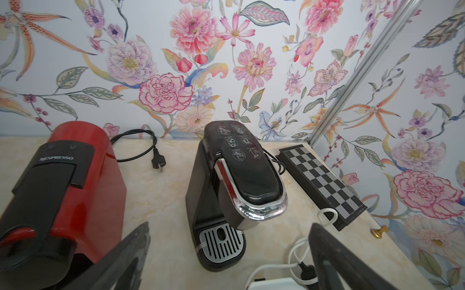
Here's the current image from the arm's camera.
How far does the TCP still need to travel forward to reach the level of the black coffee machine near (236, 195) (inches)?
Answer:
4.0
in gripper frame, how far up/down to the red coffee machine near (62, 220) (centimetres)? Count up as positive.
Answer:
-6.5
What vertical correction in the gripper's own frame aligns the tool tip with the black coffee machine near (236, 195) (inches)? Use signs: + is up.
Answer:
-2.9
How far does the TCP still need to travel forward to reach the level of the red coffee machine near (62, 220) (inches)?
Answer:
2.4
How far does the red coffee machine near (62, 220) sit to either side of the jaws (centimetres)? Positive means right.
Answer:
-18.5
